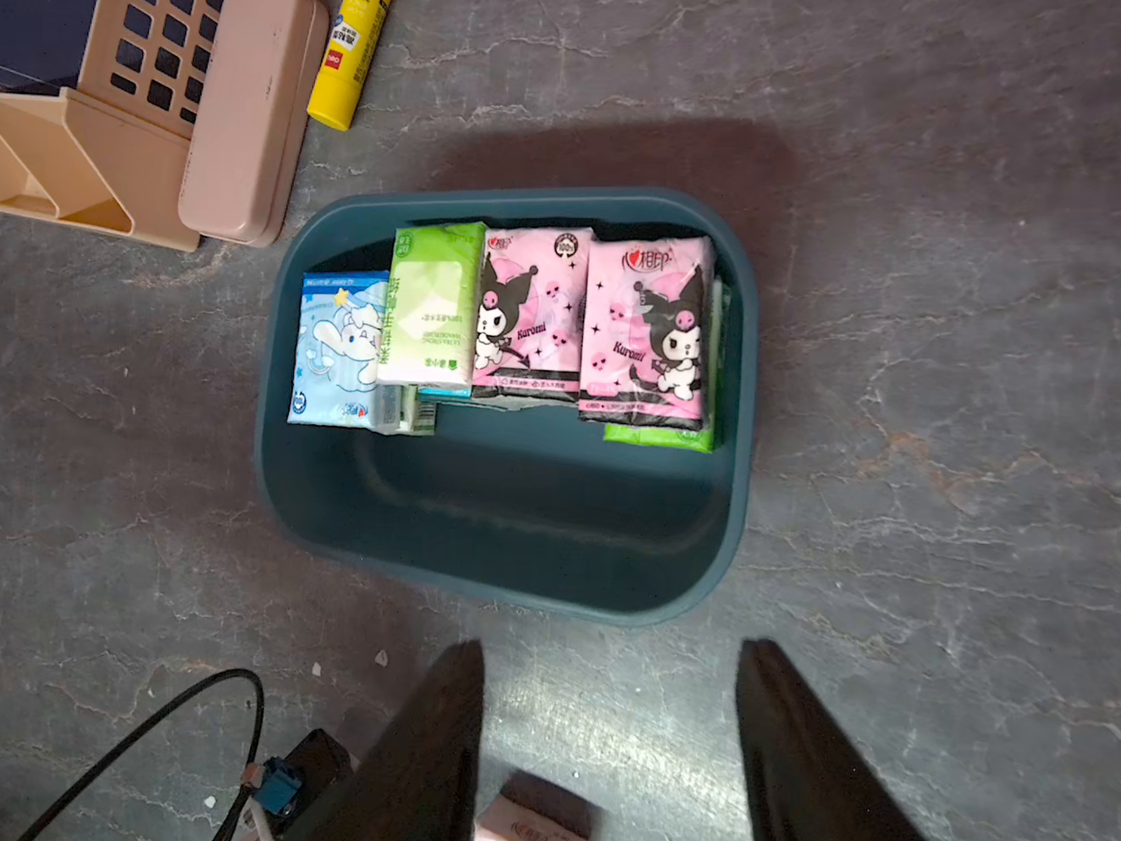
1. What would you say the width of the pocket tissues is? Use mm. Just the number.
49
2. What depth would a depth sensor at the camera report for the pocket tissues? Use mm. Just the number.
250
